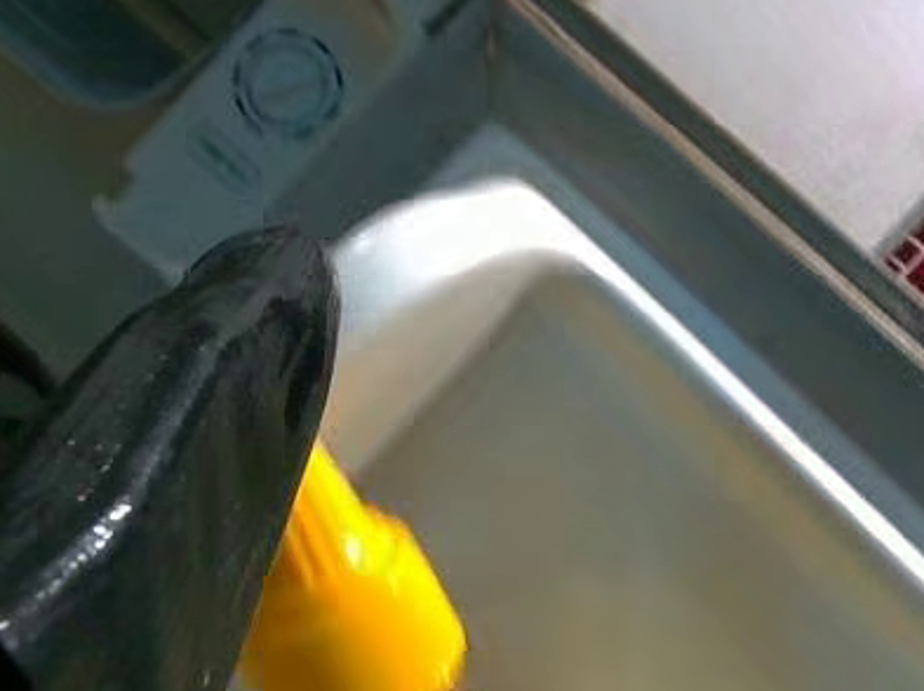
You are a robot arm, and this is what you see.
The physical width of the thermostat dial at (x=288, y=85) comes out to 4.2 cm.
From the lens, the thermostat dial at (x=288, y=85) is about 35.6 cm away.
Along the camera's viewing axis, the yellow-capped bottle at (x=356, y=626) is 12.2 cm out.
